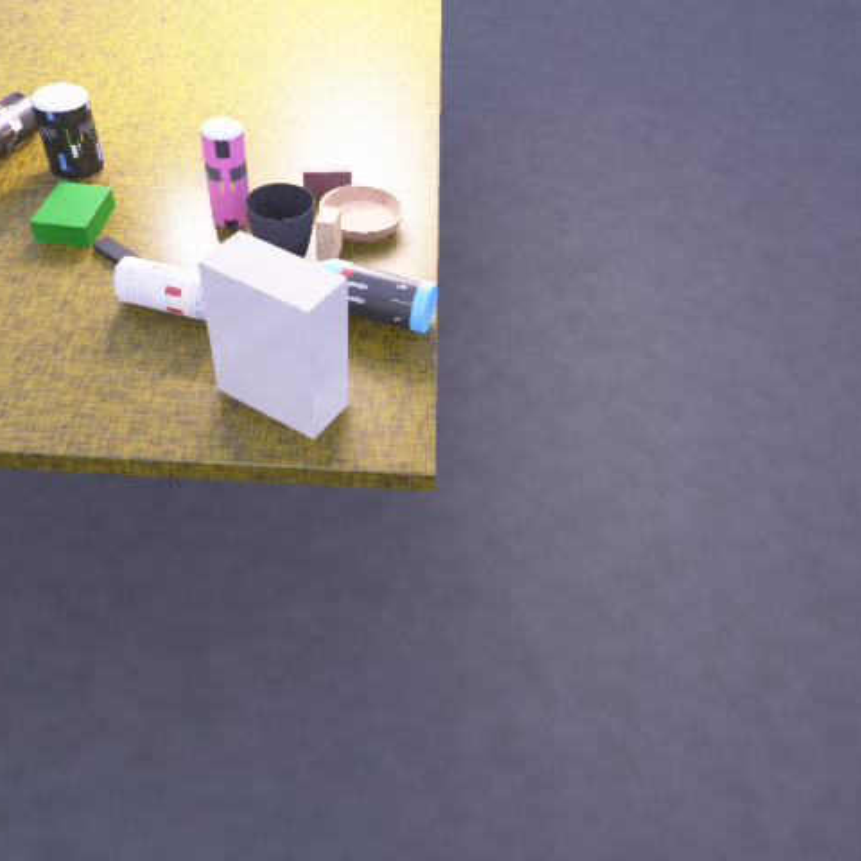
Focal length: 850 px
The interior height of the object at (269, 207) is 0.07 metres.
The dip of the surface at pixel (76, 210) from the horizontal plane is 0 degrees.
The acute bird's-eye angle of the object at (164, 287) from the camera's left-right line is 15 degrees.
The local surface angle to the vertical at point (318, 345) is 0 degrees.
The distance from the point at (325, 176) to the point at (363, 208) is 0.07 metres.
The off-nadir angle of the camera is 43 degrees.
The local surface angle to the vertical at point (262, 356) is 0 degrees.
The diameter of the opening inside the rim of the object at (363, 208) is 0.11 metres.
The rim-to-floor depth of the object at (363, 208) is 0.02 metres.
